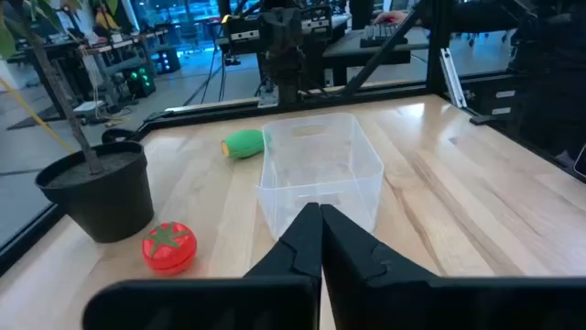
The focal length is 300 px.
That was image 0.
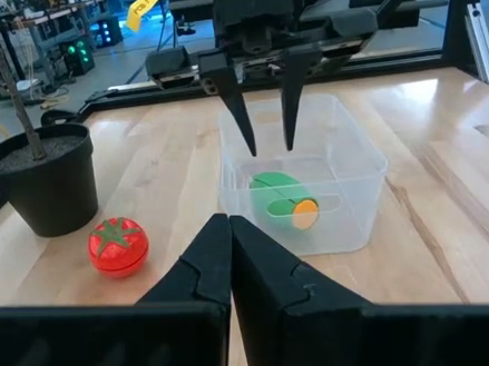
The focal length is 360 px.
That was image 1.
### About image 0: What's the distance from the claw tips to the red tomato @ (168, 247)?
24.6 cm

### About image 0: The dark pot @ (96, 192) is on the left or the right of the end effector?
left

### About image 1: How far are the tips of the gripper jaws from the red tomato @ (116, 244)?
23.0 cm

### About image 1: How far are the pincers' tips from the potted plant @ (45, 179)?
30.1 cm

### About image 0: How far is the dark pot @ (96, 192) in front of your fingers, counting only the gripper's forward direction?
20.4 cm

